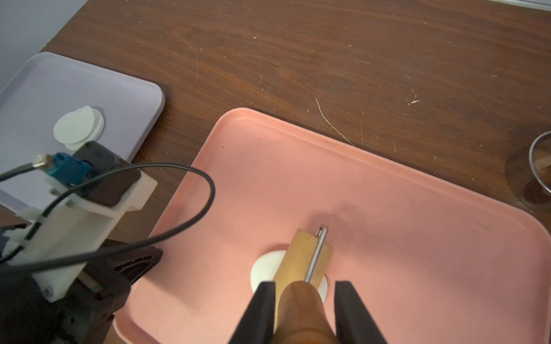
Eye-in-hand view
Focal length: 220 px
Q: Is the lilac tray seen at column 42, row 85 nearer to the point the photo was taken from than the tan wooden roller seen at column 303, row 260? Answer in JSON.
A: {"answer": false}
